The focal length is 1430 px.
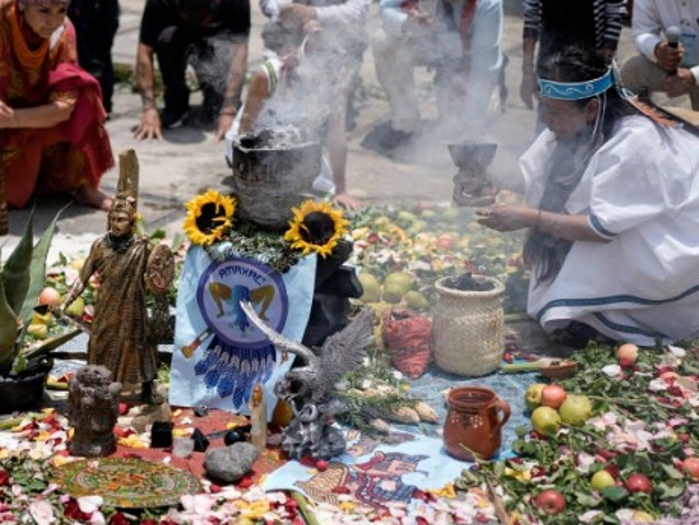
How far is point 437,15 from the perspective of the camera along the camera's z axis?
7.85 meters

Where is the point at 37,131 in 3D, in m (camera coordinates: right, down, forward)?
(-1.50, -0.63, 6.76)

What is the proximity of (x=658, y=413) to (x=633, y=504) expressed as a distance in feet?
1.96

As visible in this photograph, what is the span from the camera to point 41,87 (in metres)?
6.70

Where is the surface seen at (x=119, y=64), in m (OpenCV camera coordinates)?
(-1.60, -1.37, 9.83)

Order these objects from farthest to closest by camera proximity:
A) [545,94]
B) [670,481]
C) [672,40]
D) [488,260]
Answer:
1. [672,40]
2. [488,260]
3. [545,94]
4. [670,481]

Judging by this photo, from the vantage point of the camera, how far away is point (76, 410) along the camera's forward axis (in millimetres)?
4459

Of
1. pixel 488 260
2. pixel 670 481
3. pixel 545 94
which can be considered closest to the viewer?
pixel 670 481

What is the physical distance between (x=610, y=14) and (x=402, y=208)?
177cm

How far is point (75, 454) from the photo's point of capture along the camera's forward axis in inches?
176

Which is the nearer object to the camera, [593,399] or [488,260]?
[593,399]

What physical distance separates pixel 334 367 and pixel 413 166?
334 centimetres

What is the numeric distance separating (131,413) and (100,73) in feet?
13.7

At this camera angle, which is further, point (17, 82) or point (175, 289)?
point (17, 82)

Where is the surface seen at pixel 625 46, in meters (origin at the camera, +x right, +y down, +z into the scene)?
(1.87, -1.47, 9.96)

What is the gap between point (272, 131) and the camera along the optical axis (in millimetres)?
5079

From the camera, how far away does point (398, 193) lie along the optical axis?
7344mm

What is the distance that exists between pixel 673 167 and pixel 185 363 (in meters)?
1.89

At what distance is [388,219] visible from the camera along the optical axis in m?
6.73

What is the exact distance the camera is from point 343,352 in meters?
4.65

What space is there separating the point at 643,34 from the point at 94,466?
435cm

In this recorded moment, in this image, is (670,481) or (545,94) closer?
(670,481)

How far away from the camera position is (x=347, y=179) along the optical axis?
7.59 meters
